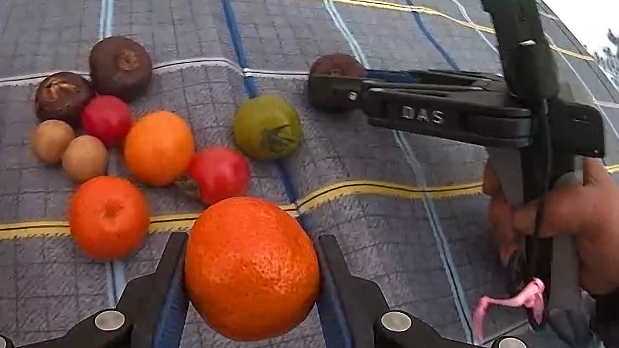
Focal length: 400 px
Edge to edge, the large orange mandarin at (250, 262) spans 35mm.
In this image, the depth of the large orange mandarin at (250, 262) is roughly 94mm.
